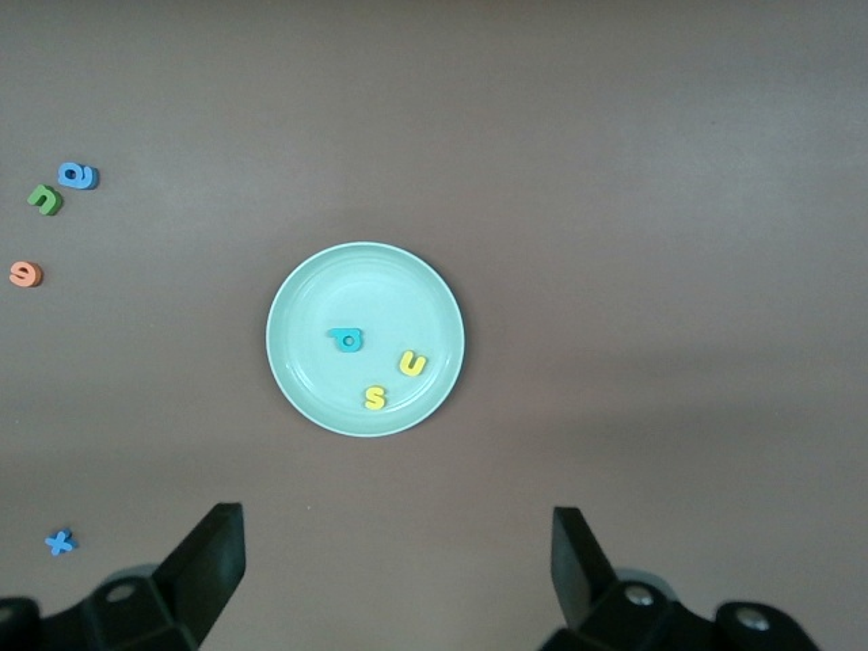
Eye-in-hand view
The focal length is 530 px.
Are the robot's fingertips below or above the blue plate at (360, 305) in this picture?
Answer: In the picture, the robot's fingertips are below the blue plate at (360, 305).
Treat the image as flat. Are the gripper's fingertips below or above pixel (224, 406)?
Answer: The gripper's fingertips appear below pixel (224, 406) in the image.
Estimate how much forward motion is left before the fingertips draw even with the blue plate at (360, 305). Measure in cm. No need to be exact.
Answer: Around 39 cm forward.
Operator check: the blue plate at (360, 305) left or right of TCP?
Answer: Hmm, left.
